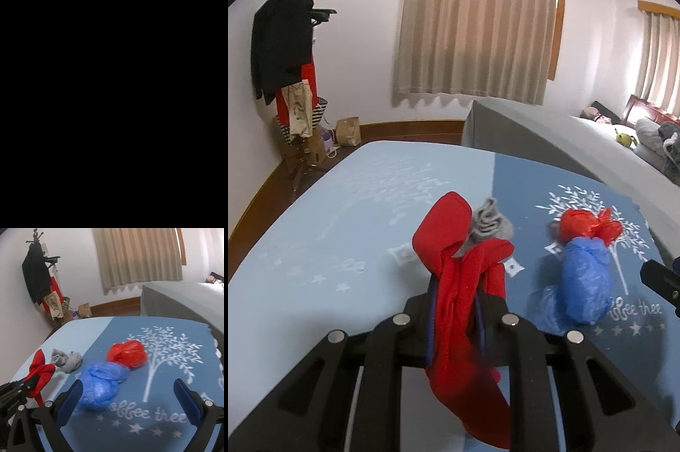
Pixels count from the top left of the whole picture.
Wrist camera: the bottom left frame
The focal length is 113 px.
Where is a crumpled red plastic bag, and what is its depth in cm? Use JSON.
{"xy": [127, 354], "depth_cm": 18.3}
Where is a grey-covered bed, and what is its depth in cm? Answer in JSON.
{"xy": [211, 305], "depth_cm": 55.5}
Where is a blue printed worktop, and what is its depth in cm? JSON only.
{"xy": [174, 406], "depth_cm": 14.1}
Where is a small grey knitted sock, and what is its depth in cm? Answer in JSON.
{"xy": [67, 360], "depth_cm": 21.1}
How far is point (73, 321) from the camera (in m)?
0.482
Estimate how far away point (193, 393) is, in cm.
7.8
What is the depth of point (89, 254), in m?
1.365
